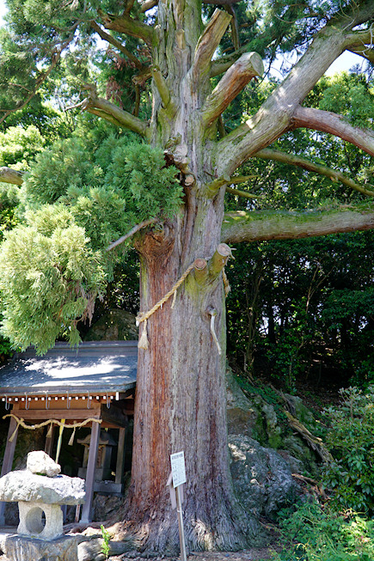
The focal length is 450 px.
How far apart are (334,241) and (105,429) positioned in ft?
21.5

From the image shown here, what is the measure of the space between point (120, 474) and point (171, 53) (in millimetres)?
6320

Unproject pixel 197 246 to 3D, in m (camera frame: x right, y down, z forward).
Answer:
(0.13, -0.42, 5.65)

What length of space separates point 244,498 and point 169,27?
21.3 feet

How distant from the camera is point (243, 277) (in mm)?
10864

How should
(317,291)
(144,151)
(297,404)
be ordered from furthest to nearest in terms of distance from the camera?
(317,291) > (297,404) > (144,151)

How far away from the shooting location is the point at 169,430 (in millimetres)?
5024

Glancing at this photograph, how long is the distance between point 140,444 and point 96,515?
219cm

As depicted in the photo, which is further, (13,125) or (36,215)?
(13,125)

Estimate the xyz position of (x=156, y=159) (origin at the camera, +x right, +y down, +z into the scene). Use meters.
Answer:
(-0.33, -1.35, 4.98)

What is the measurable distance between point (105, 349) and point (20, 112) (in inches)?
287

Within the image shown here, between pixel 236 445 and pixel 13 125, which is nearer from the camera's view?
pixel 236 445

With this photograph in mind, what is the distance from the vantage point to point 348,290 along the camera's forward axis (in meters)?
10.6

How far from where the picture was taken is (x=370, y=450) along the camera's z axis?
4308mm

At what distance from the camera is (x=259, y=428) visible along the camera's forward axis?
7.96m

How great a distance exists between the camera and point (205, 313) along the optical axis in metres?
5.50

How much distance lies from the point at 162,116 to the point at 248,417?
5181 millimetres

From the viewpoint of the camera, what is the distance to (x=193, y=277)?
553 centimetres

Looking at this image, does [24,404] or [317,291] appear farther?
[317,291]

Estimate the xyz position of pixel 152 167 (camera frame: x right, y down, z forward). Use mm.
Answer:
(-379, -1254, 4952)

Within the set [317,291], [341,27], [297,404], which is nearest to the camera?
[341,27]

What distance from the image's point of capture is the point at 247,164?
11230 mm

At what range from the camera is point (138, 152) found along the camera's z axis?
494cm
